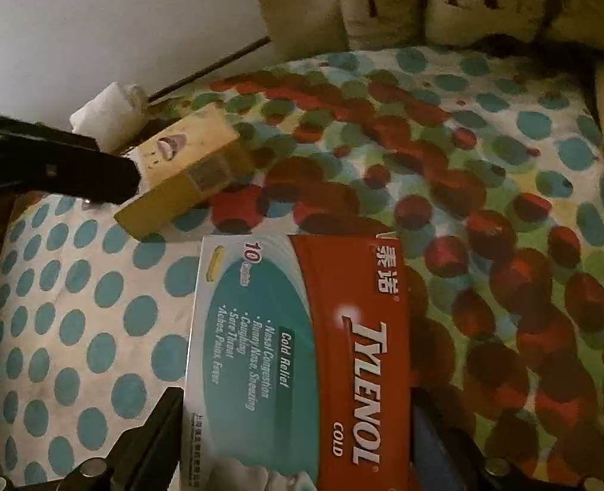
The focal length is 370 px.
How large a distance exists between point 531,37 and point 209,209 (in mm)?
269

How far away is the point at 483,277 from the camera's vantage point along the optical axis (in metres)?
0.153

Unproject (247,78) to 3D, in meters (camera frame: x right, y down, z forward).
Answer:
(-0.043, -0.138, 0.276)

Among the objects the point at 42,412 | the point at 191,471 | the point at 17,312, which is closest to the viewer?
the point at 191,471

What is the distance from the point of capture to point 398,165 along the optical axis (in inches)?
7.68

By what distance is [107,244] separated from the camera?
0.714 feet

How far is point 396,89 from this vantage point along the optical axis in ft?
0.758

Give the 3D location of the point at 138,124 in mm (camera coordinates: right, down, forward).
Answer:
(-119, -93, 243)

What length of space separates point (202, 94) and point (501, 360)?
0.918 feet

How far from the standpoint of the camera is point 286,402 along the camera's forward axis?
3.82 inches

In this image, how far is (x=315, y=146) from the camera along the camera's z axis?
0.713 ft

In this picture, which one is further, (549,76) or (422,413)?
(549,76)

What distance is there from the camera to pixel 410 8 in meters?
0.215

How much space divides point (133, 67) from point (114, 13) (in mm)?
58

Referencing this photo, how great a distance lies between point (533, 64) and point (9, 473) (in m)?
0.487

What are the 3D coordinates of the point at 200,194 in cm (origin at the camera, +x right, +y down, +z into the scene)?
(-5.9, -3.1, 20.9)

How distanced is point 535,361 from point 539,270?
0.145 ft

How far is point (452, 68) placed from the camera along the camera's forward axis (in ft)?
0.778

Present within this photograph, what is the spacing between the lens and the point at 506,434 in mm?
117

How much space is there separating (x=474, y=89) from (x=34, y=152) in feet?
0.839

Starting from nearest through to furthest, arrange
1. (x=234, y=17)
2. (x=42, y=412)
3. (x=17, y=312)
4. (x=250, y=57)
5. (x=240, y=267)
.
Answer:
(x=240, y=267) → (x=42, y=412) → (x=17, y=312) → (x=234, y=17) → (x=250, y=57)

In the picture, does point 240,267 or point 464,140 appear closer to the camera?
point 240,267

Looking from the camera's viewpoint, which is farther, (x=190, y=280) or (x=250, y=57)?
(x=250, y=57)
